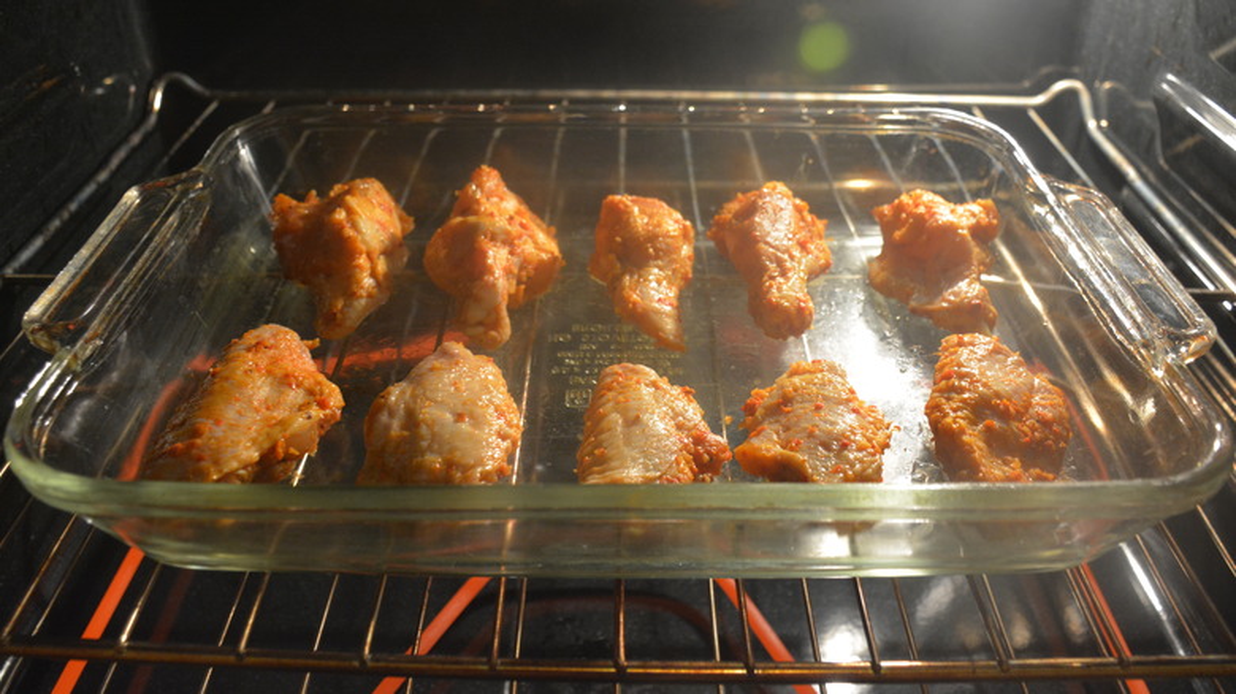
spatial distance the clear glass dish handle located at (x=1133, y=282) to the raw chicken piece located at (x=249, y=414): 286 mm
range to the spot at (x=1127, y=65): 408 mm
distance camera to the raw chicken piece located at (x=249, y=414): 326 mm
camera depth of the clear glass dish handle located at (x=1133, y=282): 330 mm
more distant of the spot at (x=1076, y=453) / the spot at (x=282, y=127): the spot at (x=282, y=127)
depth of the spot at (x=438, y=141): 422 mm
